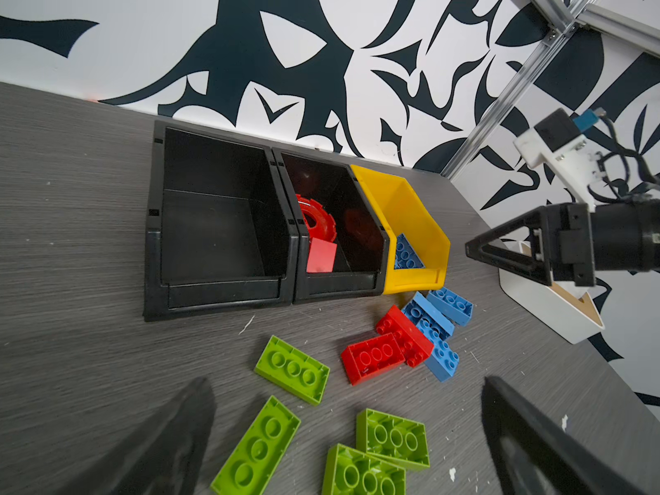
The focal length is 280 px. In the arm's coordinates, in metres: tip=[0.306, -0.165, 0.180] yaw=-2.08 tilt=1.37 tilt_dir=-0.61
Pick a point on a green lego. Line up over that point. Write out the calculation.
Green lego: pixel (244, 475)
Going straight down, the gripper lands: below the image
Gap right in the image ≈ 0.002 m
Gap up in the image ≈ 0.011 m
Image right, in the arm's axes = (cos(yaw), sin(yaw)) = (cos(-2.08), sin(-2.08)) = (-0.487, -0.873)
Image up, in the arm's axes = (-sin(yaw), cos(yaw)) = (0.873, -0.487)
Move = gap right · image right + gap up · image up = 0.002 · (-0.487, -0.873) + 0.011 · (0.873, -0.487) = (0.009, -0.007) m
New position = tip + move = (0.306, -0.165) + (0.009, -0.007) = (0.315, -0.172) m
Length of the move = √(0.009² + (-0.007)²) = 0.011 m
Lined up to begin with (within 0.02 m)? 0.011 < 0.02, so yes
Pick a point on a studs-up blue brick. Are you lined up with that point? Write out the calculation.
Studs-up blue brick: pixel (426, 317)
Going straight down, the gripper lands: below the image
Gap right in the image ≈ 0.195 m
Gap up in the image ≈ 0.180 m
Image right, in the arm's axes = (cos(yaw), sin(yaw)) = (cos(-2.08), sin(-2.08)) = (-0.487, -0.873)
Image up, in the arm's axes = (-sin(yaw), cos(yaw)) = (0.873, -0.487)
Move = gap right · image right + gap up · image up = 0.195 · (-0.487, -0.873) + 0.180 · (0.873, -0.487) = (0.062, -0.258) m
New position = tip + move = (0.306, -0.165) + (0.062, -0.258) = (0.368, -0.423) m
Length of the move = √(0.062² + (-0.258)²) = 0.265 m
Lined up (within 0.02 m)? 0.265 ≥ 0.02, so no
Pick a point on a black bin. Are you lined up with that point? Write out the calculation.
Black bin: pixel (222, 232)
Going straight down, the gripper lands: below the image
Gap right in the image ≈ -0.079 m
Gap up in the image ≈ 0.222 m
Image right, in the arm's axes = (cos(yaw), sin(yaw)) = (cos(-2.08), sin(-2.08)) = (-0.487, -0.873)
Image up, in the arm's axes = (-sin(yaw), cos(yaw)) = (0.873, -0.487)
Move = gap right · image right + gap up · image up = -0.079 · (-0.487, -0.873) + 0.222 · (0.873, -0.487) = (0.232, -0.039) m
New position = tip + move = (0.306, -0.165) + (0.232, -0.039) = (0.538, -0.204) m
Length of the move = √(0.232² + (-0.039)²) = 0.235 m
Lined up (within 0.02 m)? 0.235 ≥ 0.02, so no
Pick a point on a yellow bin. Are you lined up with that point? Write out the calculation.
Yellow bin: pixel (401, 212)
Going straight down, the gripper lands: below the image
Gap right in the image ≈ 0.169 m
Gap up in the image ≈ 0.350 m
Image right, in the arm's axes = (cos(yaw), sin(yaw)) = (cos(-2.08), sin(-2.08)) = (-0.487, -0.873)
Image up, in the arm's axes = (-sin(yaw), cos(yaw)) = (0.873, -0.487)
Move = gap right · image right + gap up · image up = 0.169 · (-0.487, -0.873) + 0.350 · (0.873, -0.487) = (0.223, -0.318) m
New position = tip + move = (0.306, -0.165) + (0.223, -0.318) = (0.529, -0.483) m
Length of the move = √(0.223² + (-0.318)²) = 0.388 m
Lined up (within 0.02 m)? 0.388 ≥ 0.02, so no
